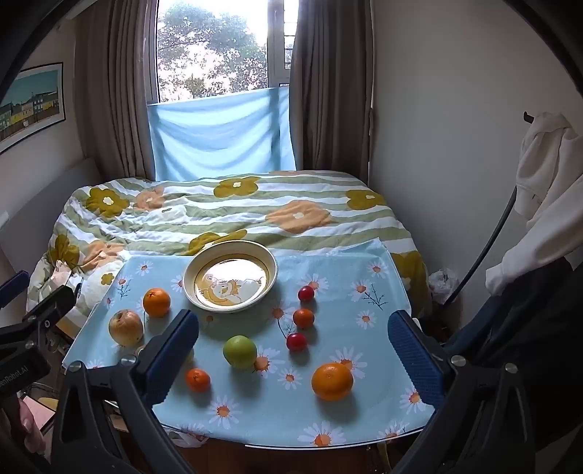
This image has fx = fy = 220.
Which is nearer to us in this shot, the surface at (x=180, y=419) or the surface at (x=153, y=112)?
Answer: the surface at (x=180, y=419)
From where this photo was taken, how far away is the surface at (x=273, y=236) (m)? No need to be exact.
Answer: 0.86 metres
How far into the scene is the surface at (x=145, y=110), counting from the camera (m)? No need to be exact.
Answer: 1.12 metres
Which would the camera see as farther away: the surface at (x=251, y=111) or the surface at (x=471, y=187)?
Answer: the surface at (x=251, y=111)
